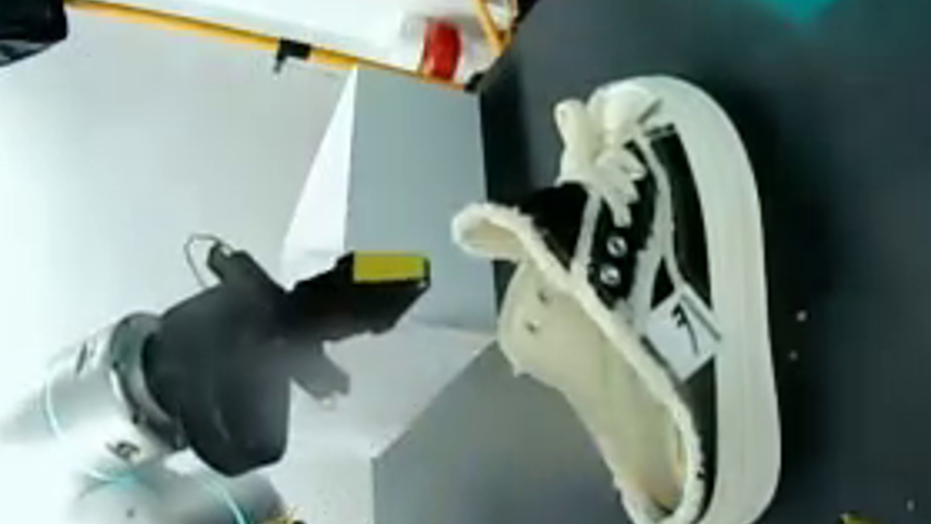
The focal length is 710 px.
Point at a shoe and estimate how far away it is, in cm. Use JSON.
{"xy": [632, 305], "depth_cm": 32.3}
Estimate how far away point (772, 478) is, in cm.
31.1
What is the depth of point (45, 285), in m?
1.419
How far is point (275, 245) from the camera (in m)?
1.789
